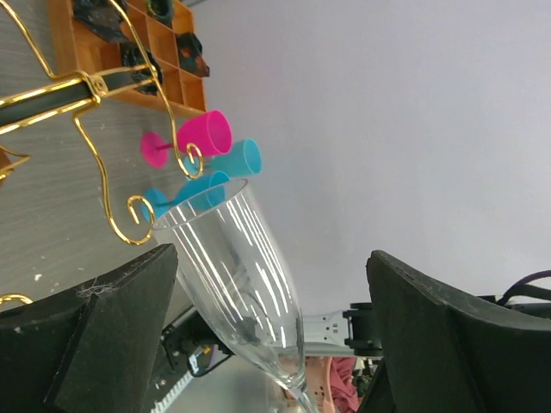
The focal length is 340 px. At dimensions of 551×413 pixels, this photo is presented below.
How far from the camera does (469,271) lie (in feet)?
2.596

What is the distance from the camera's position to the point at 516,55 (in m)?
0.665

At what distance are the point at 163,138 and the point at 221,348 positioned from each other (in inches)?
18.43

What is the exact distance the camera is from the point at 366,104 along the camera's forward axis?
784mm

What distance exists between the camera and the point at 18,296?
38.2 centimetres

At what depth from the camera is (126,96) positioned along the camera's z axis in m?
0.621

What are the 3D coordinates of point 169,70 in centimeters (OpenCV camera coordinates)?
(-23.1, -29.8, 72.7)

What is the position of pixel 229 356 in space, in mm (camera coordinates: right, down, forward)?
(-114, 366, 824)

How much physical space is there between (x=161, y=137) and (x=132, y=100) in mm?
104

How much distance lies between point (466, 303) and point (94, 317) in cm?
9.0

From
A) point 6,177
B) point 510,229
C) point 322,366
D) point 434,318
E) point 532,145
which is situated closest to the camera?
point 434,318

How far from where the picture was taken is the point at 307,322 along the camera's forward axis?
2.058 feet

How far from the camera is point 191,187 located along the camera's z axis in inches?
23.93

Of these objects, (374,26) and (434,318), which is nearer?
(434,318)

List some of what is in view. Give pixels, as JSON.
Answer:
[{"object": "glass bowl", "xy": [242, 275]}]

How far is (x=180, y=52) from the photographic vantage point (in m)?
0.743

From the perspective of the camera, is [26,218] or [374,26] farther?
[374,26]

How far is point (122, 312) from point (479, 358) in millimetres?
88
